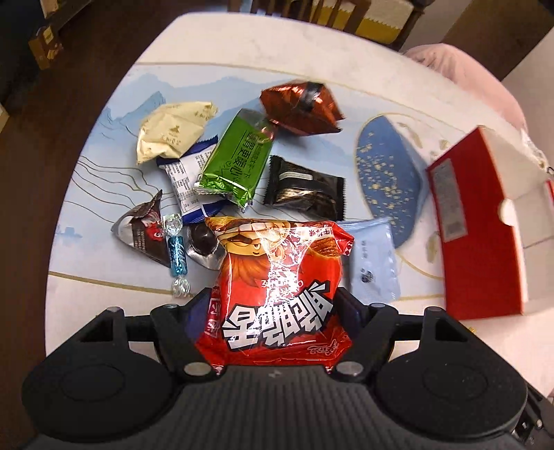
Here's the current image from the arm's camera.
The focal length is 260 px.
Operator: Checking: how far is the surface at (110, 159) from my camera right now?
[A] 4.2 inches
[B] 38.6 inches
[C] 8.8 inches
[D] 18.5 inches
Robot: [C] 8.8 inches
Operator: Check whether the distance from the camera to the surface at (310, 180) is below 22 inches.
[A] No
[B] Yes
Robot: [B] Yes
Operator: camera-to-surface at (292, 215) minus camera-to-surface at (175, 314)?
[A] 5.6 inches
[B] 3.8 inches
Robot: [A] 5.6 inches
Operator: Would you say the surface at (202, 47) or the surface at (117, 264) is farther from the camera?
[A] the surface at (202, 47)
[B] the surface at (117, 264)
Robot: [A] the surface at (202, 47)
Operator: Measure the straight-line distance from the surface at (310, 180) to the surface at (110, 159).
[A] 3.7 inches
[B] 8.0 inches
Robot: [B] 8.0 inches
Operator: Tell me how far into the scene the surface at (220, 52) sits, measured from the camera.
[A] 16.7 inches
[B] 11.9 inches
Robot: [B] 11.9 inches
